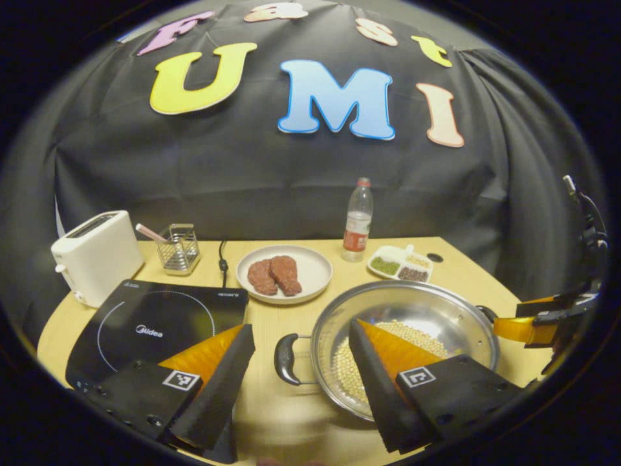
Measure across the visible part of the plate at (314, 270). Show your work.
True size ≈ 21.3 cm
Opposite edges: (236, 274), (331, 274)
Size in pixels = 331 - 236 = 95 px
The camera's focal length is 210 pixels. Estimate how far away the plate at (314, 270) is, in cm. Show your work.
Distance from the camera = focal length × true size / size in pixels = 210 × 21.3 / 95 = 47.1 cm
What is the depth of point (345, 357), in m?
0.23
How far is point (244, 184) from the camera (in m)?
0.56
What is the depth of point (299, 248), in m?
0.53
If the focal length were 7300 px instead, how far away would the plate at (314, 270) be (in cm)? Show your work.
Distance from the camera = focal length × true size / size in pixels = 7300 × 21.3 / 95 = 1636.7 cm
